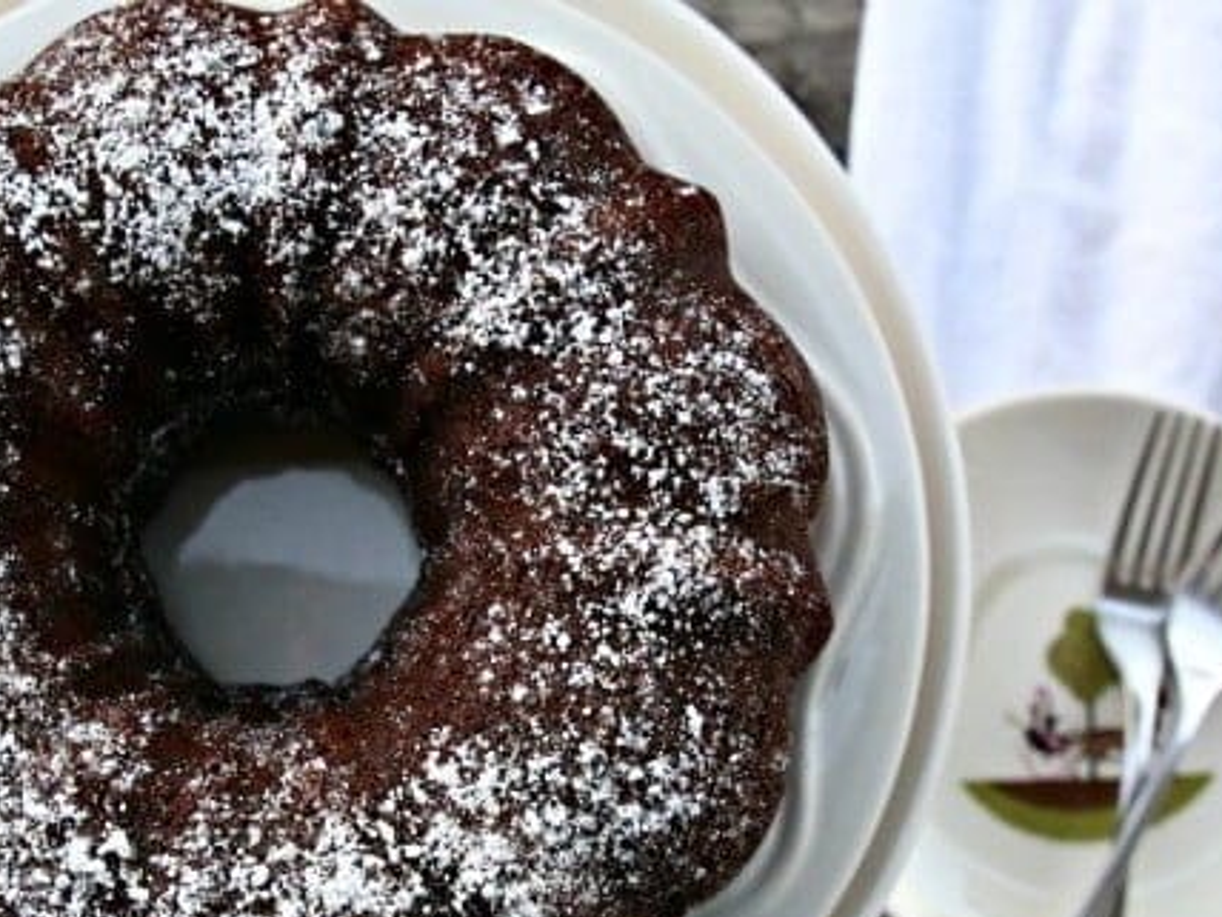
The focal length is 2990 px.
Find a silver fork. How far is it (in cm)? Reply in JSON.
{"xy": [1140, 669], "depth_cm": 72.8}
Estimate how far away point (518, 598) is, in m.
0.610
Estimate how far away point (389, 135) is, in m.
0.622
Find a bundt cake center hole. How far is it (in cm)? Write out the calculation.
Position in the image: (281, 555)
Endpoints: (158, 589), (406, 521)
Apparent size = √((406 − 158)² + (589 − 521)²) = 257 px
True size ≈ 5.8 cm
Distance from the camera = focal length × true size ÷ apparent size = 2990 × 5.8 ÷ 257 = 67.5 cm
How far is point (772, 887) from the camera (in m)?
0.645
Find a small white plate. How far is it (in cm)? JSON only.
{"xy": [1054, 741], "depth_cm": 73.2}
